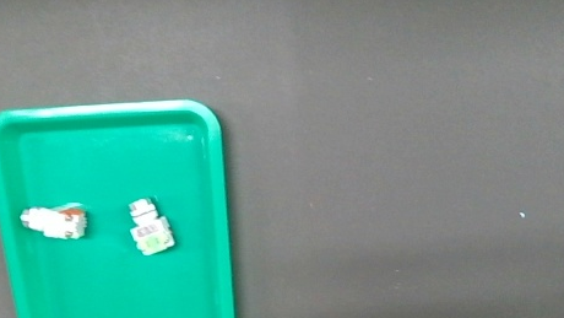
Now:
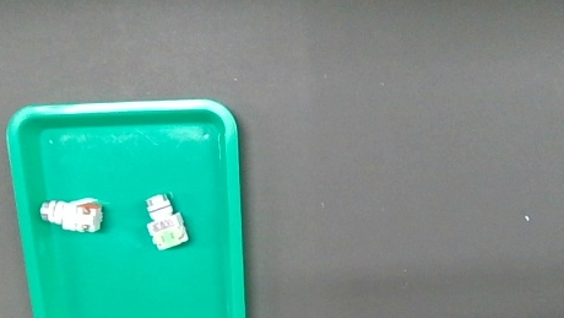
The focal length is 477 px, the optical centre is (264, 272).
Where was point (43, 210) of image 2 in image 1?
[24, 217]
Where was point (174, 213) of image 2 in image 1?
[159, 217]
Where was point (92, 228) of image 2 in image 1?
[75, 235]
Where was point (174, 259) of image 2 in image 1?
[161, 264]
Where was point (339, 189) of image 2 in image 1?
[327, 189]
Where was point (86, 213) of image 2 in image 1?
[68, 219]
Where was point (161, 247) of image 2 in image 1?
[146, 252]
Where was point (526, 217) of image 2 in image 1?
[521, 214]
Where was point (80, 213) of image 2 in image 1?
[62, 219]
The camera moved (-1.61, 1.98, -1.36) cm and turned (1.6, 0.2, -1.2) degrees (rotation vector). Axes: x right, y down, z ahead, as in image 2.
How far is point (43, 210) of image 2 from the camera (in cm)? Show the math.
Same point in image 1: (24, 217)
Lens distortion: small
Without the rotation = (24, 217) rotated by (-1.6, -0.2, 1.2) degrees = (24, 225)
Parallax in x = 24 - 43 = -19 px
Pixels from centre = 24 - 264 = -240 px
Depth = (focal length * move right - pixels from centre * move ahead) / parallax = (477 * (-1.61) - (-240) * (-1.36)) / (-19) = (-767.97 - 326.4) / (-19) = -1094.37 / (-19) = 57.6 cm
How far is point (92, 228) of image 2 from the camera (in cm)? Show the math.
Same point in image 1: (75, 235)
Lens distortion: small
Without the rotation = (75, 235) rotated by (-1.6, -0.2, 1.2) degrees = (74, 244)
Parallax in x = 74 - 92 = -18 px
Pixels from centre = 74 - 264 = -190 px
Depth = (focal length * move right - pixels from centre * move ahead) / parallax = (477 * (-1.61) - (-190) * (-1.36)) / (-18) = (-767.97 - 258.4) / (-18) = -1026.37 / (-18) = 57.0 cm
